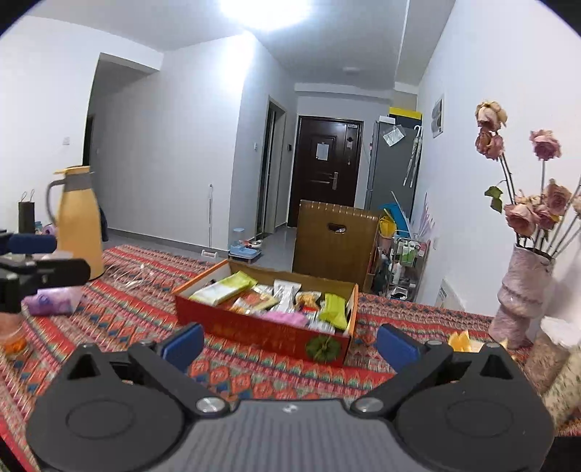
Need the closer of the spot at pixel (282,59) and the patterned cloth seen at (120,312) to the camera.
patterned cloth seen at (120,312)

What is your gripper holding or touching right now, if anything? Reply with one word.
Nothing

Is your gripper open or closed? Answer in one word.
Open

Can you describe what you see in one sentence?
I see an open reddish-brown box full of colourful packets on a red and dark patterned cloth, with a tan jug on the left, dried-looking pink flowers in a vase on the right, and white walls and a dark door behind.

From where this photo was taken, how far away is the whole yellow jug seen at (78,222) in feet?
1.7

